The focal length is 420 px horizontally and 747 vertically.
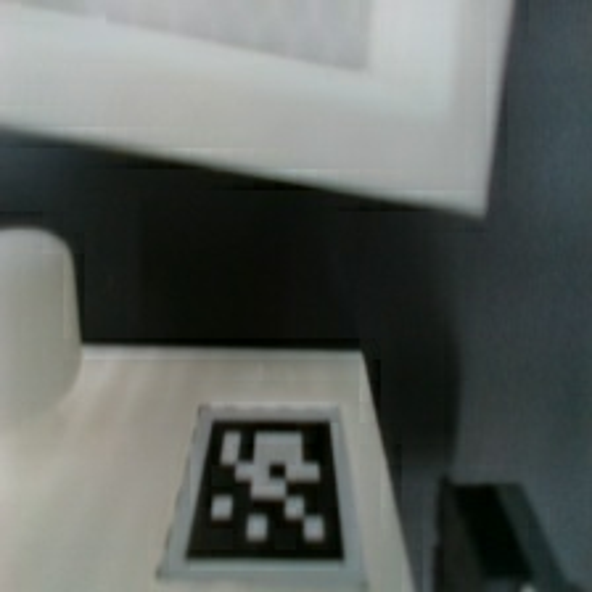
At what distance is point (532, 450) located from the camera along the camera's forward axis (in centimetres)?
9.2

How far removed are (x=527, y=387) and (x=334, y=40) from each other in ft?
0.19

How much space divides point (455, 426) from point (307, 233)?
41 millimetres

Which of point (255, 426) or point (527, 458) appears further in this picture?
point (527, 458)

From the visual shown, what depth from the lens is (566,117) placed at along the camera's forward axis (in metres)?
0.08

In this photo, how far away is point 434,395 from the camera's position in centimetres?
8.9

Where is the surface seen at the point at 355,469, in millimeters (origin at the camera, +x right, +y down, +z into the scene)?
(9, 16, 66)

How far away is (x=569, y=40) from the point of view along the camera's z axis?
0.252 ft

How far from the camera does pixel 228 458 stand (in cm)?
6.6

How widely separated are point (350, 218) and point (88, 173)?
0.05 metres

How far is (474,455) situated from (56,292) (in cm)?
8.3

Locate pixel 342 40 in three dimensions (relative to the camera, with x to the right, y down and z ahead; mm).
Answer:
(8, -26, 78)

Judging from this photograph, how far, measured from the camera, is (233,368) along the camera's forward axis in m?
0.08

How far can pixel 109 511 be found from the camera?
58mm

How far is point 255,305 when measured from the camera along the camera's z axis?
3.35 inches

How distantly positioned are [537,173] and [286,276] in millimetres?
50

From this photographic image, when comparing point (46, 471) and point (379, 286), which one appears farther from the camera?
point (379, 286)

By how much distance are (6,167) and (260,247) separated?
0.160 ft

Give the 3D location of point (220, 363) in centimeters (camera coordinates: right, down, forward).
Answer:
(-1.6, 0.8, 8.4)

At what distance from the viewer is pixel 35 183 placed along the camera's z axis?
0.263 ft
